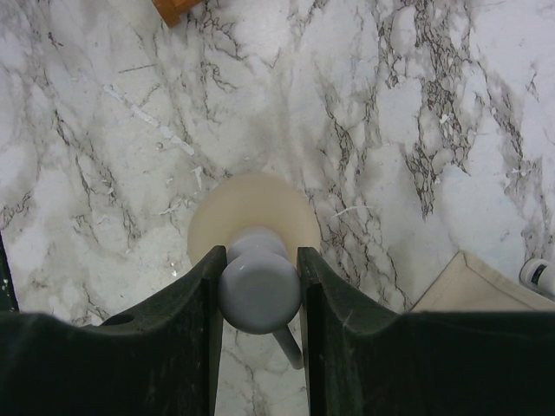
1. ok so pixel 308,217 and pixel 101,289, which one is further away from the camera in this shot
Pixel 101,289.
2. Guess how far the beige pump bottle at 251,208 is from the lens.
18 cm.
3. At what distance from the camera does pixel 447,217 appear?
32 cm.
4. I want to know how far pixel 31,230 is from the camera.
29 cm.
